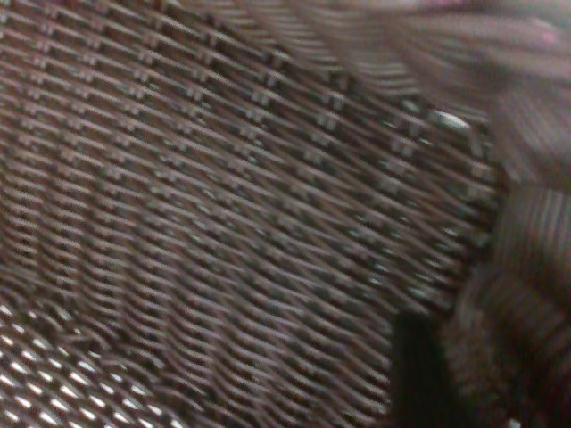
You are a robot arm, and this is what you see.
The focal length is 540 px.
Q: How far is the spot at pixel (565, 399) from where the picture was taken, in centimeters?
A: 12.7 cm, roughly.
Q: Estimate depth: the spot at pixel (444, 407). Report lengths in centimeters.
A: It's 8.8 cm away.
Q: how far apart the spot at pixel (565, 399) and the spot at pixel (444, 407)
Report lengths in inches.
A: Roughly 2.2 in in a straight line.
